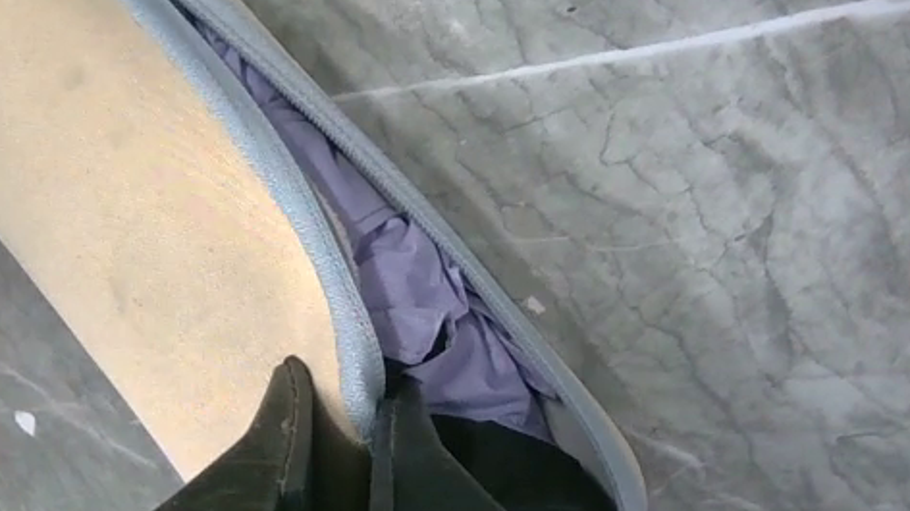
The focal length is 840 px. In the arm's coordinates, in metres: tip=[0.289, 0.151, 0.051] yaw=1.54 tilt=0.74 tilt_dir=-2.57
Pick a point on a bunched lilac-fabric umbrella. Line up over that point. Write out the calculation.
Bunched lilac-fabric umbrella: pixel (417, 301)
Going straight down, the gripper lands at: (462, 318)
Gap right in the picture ≈ 0.003 m
Gap up in the picture ≈ 0.013 m
Picture right, in the arm's axes = (cos(yaw), sin(yaw)) = (cos(1.54), sin(1.54)) = (0.031, 1.000)
Picture up, in the arm's axes = (-sin(yaw), cos(yaw)) = (-1.000, 0.031)
Move = gap right × picture right + gap up × picture up = 0.003 × (0.031, 1.000) + 0.013 × (-1.000, 0.031) = (-0.013, 0.003) m
Goal = tip + move = (0.289, 0.151) + (-0.013, 0.003) = (0.276, 0.154) m
Length of the move = √((-0.013)² + 0.003²) = 0.013 m
Lined up before moving (within 0.02 m)? 0.013 < 0.02, so yes
